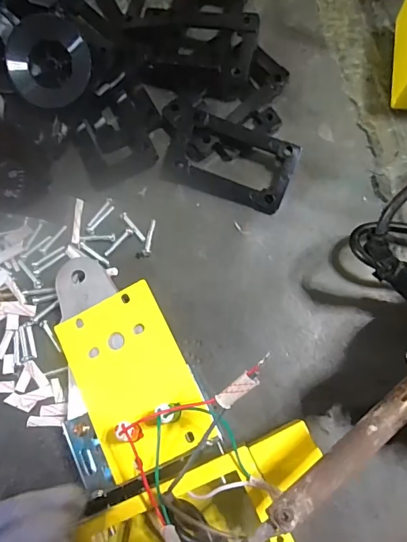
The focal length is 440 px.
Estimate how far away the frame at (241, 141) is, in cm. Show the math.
Edges: (164, 111), (297, 163)
True size ≈ 8.8 cm
Apparent size = √((297 - 164)² + (163 - 111)²) = 143 px
Depth = focal length × true size / apparent size = 440 × 8.8 / 143 = 27.1 cm
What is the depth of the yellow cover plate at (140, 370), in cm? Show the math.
Edges: (98, 302), (171, 461)
True size ≈ 9.5 cm
Apparent size = √((171 - 98)² + (461 - 302)²) = 175 px
Depth = focal length × true size / apparent size = 440 × 9.5 / 175 = 23.9 cm
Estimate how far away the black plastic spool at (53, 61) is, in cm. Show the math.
Edges: (47, 12), (47, 109)
True size ≈ 5.7 cm
Apparent size = 109 - 12 = 97 px
Depth = focal length × true size / apparent size = 440 × 5.7 / 97 = 25.9 cm
